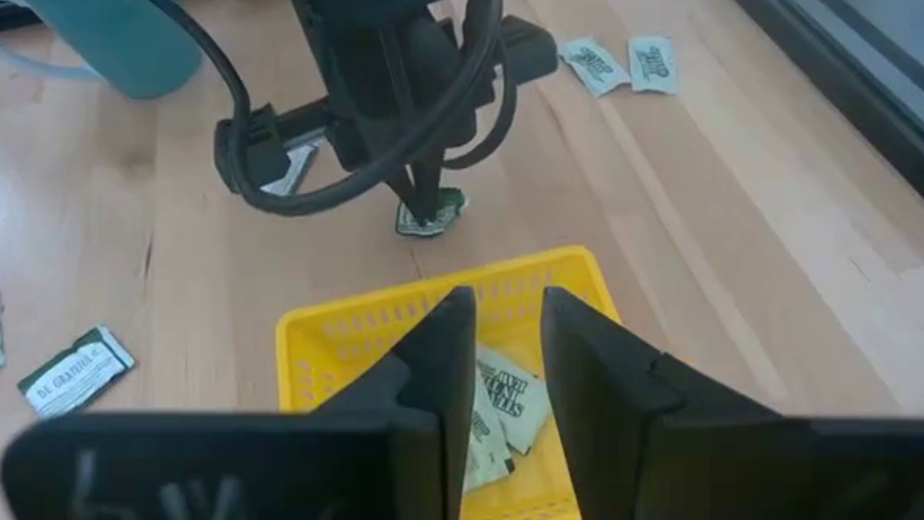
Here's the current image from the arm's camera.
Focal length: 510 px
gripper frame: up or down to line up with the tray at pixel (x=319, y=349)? Shift down.
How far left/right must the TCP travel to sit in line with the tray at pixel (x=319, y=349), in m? 0.080 m to the left, roughly.
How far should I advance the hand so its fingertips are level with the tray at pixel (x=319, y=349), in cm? 12.0 cm ahead.
